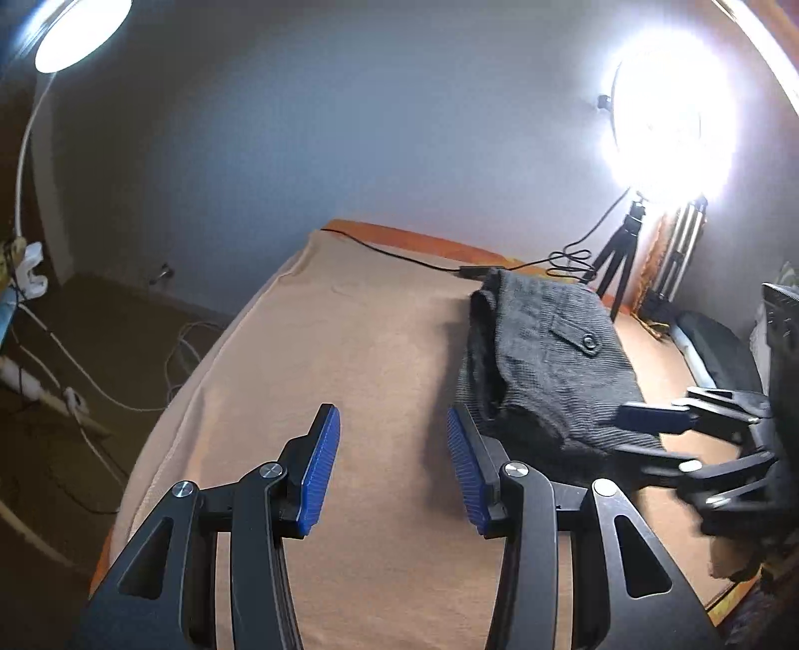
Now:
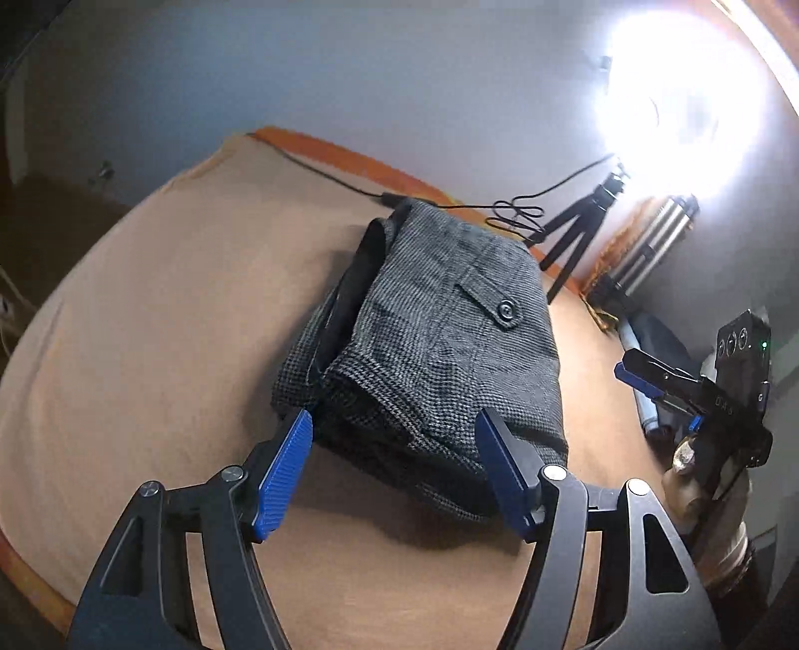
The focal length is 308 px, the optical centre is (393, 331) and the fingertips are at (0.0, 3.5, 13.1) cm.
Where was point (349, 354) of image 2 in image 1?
[513, 391]
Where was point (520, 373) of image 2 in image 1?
[612, 386]
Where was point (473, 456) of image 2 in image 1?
[601, 447]
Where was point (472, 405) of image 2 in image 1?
[591, 412]
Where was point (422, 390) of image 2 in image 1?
[559, 408]
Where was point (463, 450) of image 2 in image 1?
[595, 444]
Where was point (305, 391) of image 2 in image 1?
[489, 424]
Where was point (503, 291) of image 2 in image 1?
[582, 327]
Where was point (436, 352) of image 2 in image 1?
[556, 382]
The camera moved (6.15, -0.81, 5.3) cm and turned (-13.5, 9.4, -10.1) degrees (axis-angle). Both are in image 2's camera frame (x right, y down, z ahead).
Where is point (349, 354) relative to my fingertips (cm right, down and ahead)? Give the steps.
Match in image 1: (513, 391)
Lens distortion: too large to triangulate
Depth by eye: about 15.0 cm
Right of the camera = (x - centre x) * depth / focal length = (349 - 393) * 15.0 / 308 = -2.1 cm
Down from the camera = (y - centre y) * depth / focal length = (354 - 331) * 15.0 / 308 = 1.1 cm
From the fingertips = (right, down, depth) - fingertips = (-2.1, 1.1, 15.0) - (0.0, 3.5, 13.1) = (-2.1, -2.4, 1.9) cm
Is that point where the fingertips would close? no
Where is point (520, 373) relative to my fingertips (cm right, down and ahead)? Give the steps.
Match in image 1: (612, 386)
Lens distortion: too large to triangulate
Depth by eye: about 22.2 cm
Right of the camera: about 9.8 cm
Down from the camera: about 3.2 cm
From the fingertips = (right, down, depth) - fingertips = (9.8, 3.2, 22.2) - (0.0, 3.5, 13.1) = (9.8, -0.3, 9.1) cm
Is that point where the fingertips would close? no
